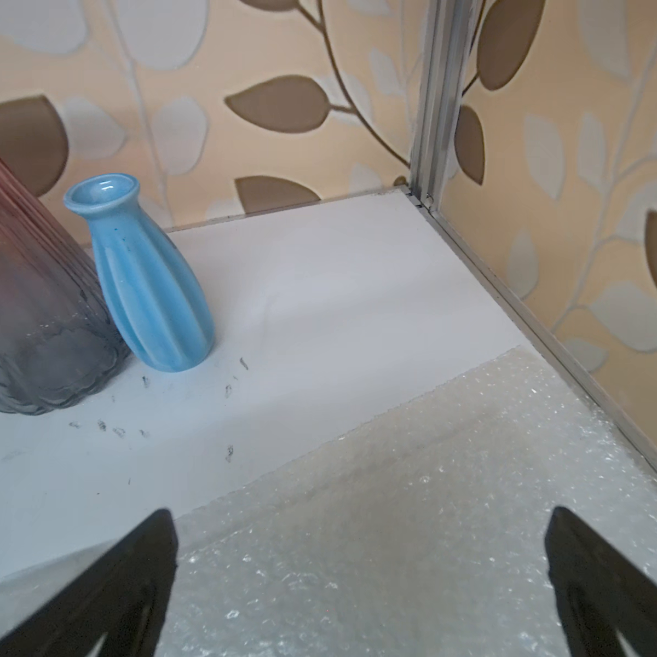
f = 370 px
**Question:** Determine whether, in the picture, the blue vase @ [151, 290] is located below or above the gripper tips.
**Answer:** above

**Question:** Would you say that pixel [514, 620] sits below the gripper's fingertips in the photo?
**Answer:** yes

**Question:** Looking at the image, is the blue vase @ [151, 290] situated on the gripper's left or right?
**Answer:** left

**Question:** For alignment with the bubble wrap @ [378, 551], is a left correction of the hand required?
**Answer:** no

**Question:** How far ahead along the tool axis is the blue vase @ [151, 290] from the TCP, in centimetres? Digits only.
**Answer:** 15.0

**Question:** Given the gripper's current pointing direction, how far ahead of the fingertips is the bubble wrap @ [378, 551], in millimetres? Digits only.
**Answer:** 67

